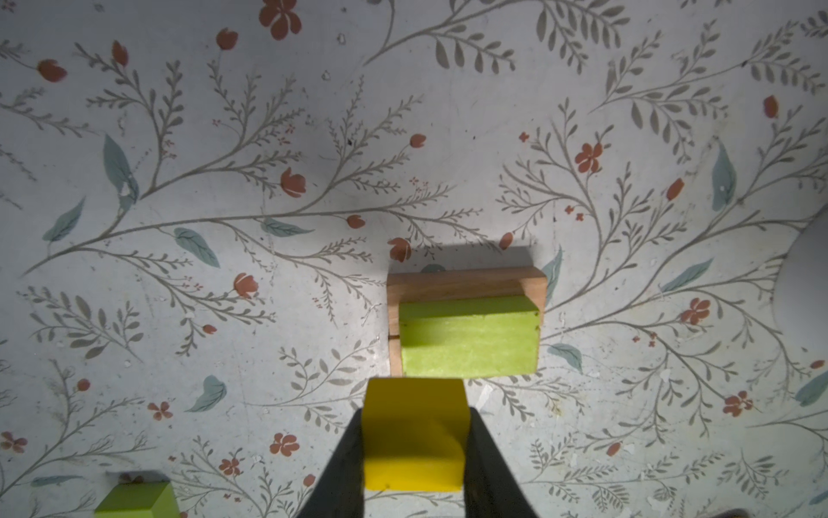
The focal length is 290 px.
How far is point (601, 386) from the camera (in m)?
0.172
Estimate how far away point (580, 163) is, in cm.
13.6
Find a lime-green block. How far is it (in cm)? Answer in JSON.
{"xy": [133, 500], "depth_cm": 16.3}
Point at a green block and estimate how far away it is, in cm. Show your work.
Location: (470, 337)
Opposite edges: (400, 343), (539, 334)
Span in the image = sqrt((539 - 400)^2 + (343 - 334)^2) = 139 px
Real span: about 6.0 cm
Distance = focal length * real span / span in the image = 290 * 6.0 / 139 = 12.5 cm
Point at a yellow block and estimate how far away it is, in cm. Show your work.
Location: (415, 412)
Opposite edges: (362, 433), (467, 435)
Span in the image = sqrt((467 - 362)^2 + (435 - 433)^2) = 105 px
Real span: about 3.0 cm
Distance = focal length * real span / span in the image = 290 * 3.0 / 105 = 8.3 cm
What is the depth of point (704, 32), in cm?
12.4
